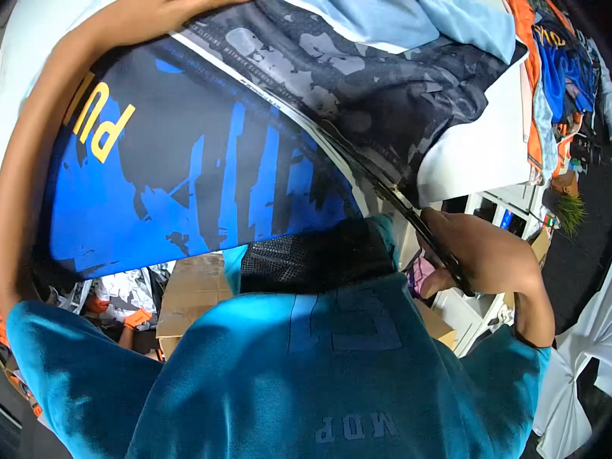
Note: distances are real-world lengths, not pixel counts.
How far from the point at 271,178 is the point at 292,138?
3.3 cm

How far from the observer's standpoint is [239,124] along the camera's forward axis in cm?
14.2

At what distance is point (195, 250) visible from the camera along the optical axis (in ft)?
0.603

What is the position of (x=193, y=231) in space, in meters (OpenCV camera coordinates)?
(-0.090, 0.001, 0.173)

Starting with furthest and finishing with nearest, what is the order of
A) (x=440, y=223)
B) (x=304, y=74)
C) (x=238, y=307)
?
(x=238, y=307) > (x=440, y=223) > (x=304, y=74)

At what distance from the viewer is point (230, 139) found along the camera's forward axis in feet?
0.473

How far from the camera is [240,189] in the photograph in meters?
0.166

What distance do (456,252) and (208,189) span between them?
201 millimetres

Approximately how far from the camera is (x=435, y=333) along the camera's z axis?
3.113ft

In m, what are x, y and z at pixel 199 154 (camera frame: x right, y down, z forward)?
(-0.071, -0.051, 0.142)

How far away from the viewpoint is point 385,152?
0.151 meters

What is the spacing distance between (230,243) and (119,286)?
1177 mm

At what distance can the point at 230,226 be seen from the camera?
180mm

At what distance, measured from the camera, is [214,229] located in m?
0.178

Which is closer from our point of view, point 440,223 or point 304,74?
point 304,74

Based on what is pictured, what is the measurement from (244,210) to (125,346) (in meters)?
1.131

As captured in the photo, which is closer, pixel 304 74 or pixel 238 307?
pixel 304 74

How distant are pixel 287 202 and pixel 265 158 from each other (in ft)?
0.132

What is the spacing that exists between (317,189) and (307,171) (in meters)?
0.017

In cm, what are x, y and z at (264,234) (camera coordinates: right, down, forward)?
(-3.5, 0.4, 19.5)

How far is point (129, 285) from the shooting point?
91.5cm

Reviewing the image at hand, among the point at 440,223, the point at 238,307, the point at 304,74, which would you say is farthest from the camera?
the point at 238,307
